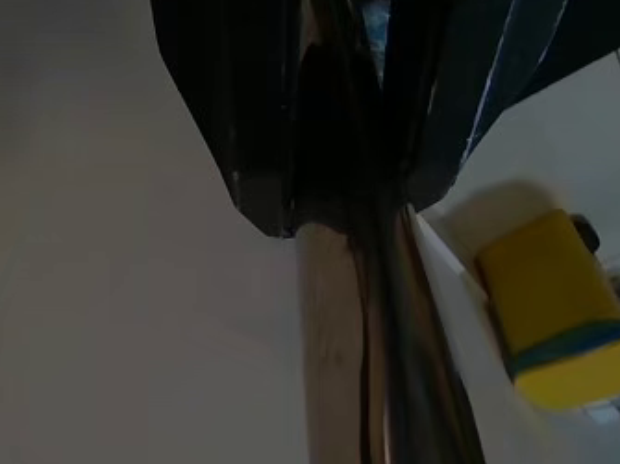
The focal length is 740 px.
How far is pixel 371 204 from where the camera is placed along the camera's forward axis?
85mm

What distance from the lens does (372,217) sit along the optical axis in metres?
0.084

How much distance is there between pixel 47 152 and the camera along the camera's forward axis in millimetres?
414

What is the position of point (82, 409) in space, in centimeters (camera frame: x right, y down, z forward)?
(-11.0, 8.6, 34.4)

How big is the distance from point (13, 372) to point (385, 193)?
279 mm

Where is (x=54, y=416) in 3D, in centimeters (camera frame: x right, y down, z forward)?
(-11.7, 8.5, 32.5)

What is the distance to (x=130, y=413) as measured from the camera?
37.1cm

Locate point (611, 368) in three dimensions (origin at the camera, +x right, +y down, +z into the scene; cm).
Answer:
(48.3, 22.0, 118.1)

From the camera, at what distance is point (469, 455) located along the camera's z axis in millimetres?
76

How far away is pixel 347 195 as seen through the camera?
86 mm

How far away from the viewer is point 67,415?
13.14 inches

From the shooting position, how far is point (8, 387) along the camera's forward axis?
31.2 cm

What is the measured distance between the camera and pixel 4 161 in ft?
1.248
